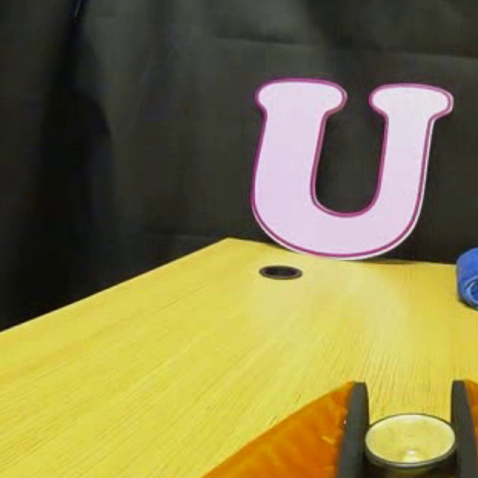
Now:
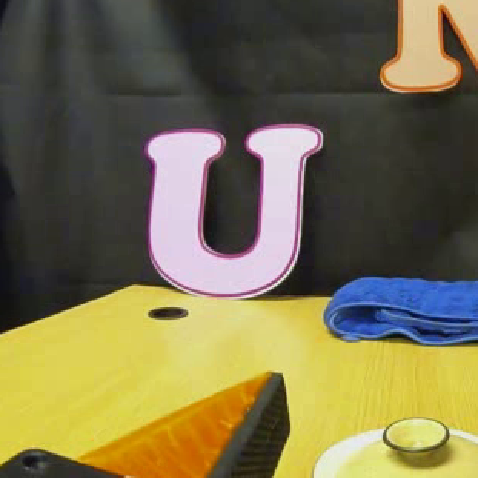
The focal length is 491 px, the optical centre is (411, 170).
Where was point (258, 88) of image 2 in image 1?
[388, 44]
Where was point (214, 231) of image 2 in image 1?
[326, 188]
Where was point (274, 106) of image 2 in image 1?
[402, 65]
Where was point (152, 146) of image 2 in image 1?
[265, 94]
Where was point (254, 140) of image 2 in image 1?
[379, 97]
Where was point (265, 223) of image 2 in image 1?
[384, 184]
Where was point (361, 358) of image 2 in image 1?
out of view
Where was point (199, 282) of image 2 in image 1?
[306, 240]
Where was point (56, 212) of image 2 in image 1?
[151, 157]
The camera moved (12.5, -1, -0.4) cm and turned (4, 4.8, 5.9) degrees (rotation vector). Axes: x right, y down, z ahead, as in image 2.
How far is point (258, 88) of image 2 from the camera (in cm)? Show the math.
In image 1: (388, 44)
Lens distortion: too large to triangulate
Estimated depth ≈ 73.1 cm
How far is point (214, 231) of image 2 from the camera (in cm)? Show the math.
In image 1: (326, 188)
Lens distortion: too large to triangulate
Estimated depth ≈ 73.4 cm
